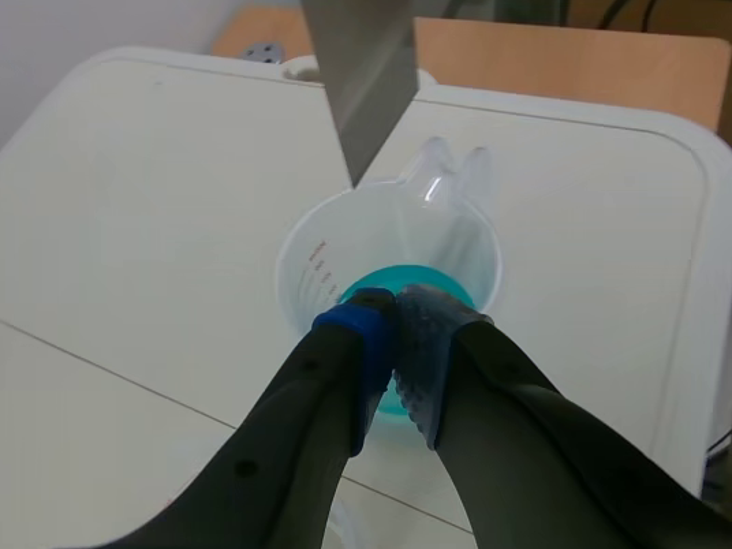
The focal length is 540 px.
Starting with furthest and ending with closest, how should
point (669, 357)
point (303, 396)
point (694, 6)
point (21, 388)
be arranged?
point (694, 6) > point (21, 388) > point (669, 357) > point (303, 396)

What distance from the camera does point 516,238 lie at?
0.318 metres

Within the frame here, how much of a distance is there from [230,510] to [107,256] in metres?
0.362

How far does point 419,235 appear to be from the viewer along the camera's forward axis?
0.281 m

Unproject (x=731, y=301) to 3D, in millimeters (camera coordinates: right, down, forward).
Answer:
(184, 14, 274)

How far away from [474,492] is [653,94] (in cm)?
71.5

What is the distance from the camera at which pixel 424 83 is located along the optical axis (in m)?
0.404

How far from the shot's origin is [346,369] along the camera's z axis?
9.6 centimetres

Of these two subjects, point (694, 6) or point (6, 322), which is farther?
point (694, 6)

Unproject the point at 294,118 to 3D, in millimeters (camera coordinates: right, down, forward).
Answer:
(-55, -119, 413)

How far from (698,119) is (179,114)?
22.87 inches

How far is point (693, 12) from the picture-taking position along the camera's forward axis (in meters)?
0.840

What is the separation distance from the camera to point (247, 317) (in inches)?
12.94

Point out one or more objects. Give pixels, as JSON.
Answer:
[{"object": "plate", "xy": [359, 48]}]

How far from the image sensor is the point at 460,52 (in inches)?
30.58

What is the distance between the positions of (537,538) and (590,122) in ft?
1.085

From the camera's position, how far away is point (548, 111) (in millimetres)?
365

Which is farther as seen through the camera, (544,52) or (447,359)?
(544,52)
